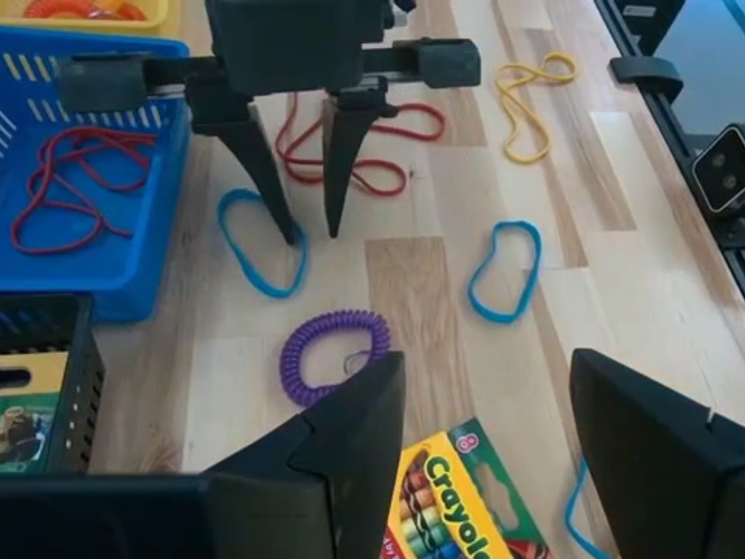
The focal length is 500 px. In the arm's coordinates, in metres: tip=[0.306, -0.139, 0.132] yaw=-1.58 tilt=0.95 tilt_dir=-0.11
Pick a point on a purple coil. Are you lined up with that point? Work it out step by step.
Purple coil: pixel (334, 356)
Where the gripper would land if lowered vertically: (428, 497)
Gap right in the image ~ -0.049 m
Gap up in the image ~ 0.066 m
Image right, in the arm's axes = (cos(yaw), sin(yaw)) = (cos(-1.58), sin(-1.58)) = (-0.009, -1.000)
Image up, in the arm's axes = (-sin(yaw), cos(yaw)) = (1.000, -0.009)
Move = gap right * image right + gap up * image up = -0.049 * (-0.009, -1.000) + 0.066 * (1.000, -0.009) = (0.066, 0.048) m
Target = tip + move = (0.306, -0.139) + (0.066, 0.048) = (0.372, -0.091) m
Distance to move = sqrt(0.066**2 + 0.048**2) = 0.082 m
Lined up (within 0.02 m)? 0.082 >= 0.02, so no
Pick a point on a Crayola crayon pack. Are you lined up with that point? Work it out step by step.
Crayola crayon pack: pixel (453, 497)
Where the gripper would land if lowered vertically: (428, 497)
Gap right in the image ~ 0.011 m
Gap up in the image ~ 0.000 m
Image right, in the arm's axes = (cos(yaw), sin(yaw)) = (cos(-1.58), sin(-1.58)) = (-0.009, -1.000)
Image up, in the arm's axes = (-sin(yaw), cos(yaw)) = (1.000, -0.009)
Move = gap right * image right + gap up * image up = 0.011 * (-0.009, -1.000) + 0.000 * (1.000, -0.009) = (0.000, -0.011) m
Target = tip + move = (0.306, -0.139) + (0.000, -0.011) = (0.306, -0.150) m
Distance to move = sqrt(0.000**2 + (-0.011)**2) = 0.011 m
Lined up (within 0.02 m)? 0.011 < 0.02, so yes
